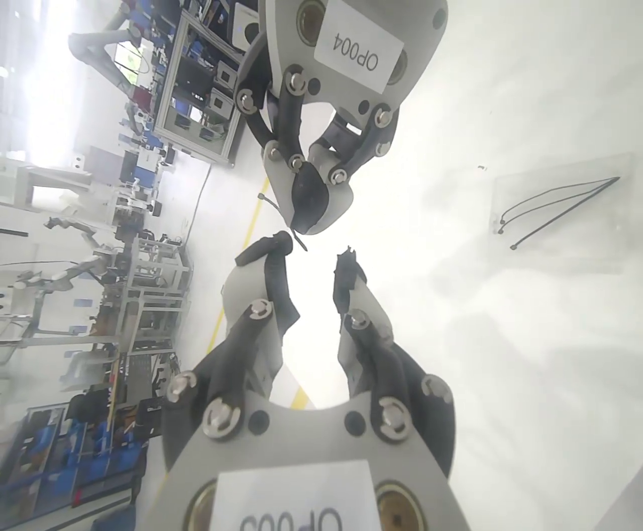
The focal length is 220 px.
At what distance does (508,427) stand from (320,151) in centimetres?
33.4

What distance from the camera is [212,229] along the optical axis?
10.911ft

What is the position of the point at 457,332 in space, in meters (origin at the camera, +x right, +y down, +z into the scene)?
(0.190, 0.088, 0.288)

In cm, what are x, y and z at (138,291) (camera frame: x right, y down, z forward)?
(-269.0, 44.1, 352.9)

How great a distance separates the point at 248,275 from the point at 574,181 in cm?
34.2

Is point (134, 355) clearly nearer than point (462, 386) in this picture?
No

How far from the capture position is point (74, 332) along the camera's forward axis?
3572 millimetres

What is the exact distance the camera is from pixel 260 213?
2.250 metres

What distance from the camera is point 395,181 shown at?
1.299ft

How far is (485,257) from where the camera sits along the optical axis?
28.0 cm

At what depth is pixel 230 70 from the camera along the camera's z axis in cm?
267.9

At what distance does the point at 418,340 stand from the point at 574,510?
18.2 centimetres

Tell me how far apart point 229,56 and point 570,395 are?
3.662m

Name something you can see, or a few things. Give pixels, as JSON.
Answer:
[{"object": "clear sheet", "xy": [558, 250]}, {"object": "zip tie", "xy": [264, 198]}]

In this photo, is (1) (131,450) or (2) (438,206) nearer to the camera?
(2) (438,206)

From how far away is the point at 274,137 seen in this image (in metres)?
0.119

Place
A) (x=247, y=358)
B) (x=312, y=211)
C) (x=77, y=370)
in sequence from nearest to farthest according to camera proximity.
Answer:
(x=247, y=358), (x=312, y=211), (x=77, y=370)

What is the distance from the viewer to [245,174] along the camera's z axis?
8.886 feet
